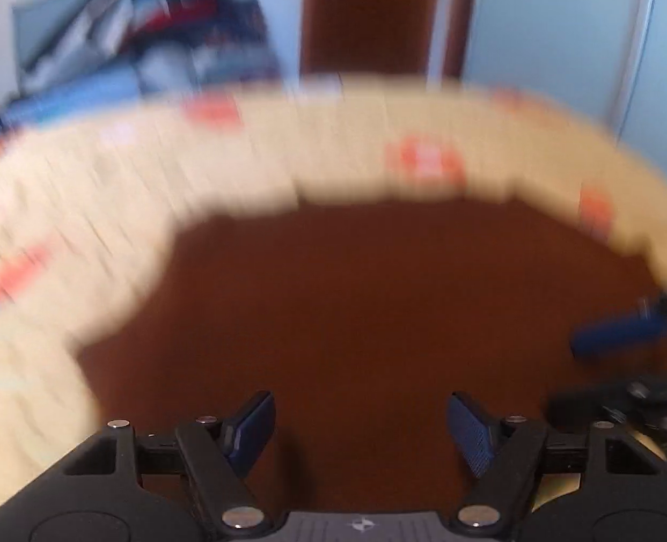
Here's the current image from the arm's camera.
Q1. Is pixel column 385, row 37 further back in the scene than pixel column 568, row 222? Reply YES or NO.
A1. YES

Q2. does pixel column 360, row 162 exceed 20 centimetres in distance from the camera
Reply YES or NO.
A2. YES

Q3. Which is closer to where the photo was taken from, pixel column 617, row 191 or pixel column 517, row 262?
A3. pixel column 517, row 262

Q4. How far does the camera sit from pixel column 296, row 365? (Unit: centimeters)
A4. 21 centimetres

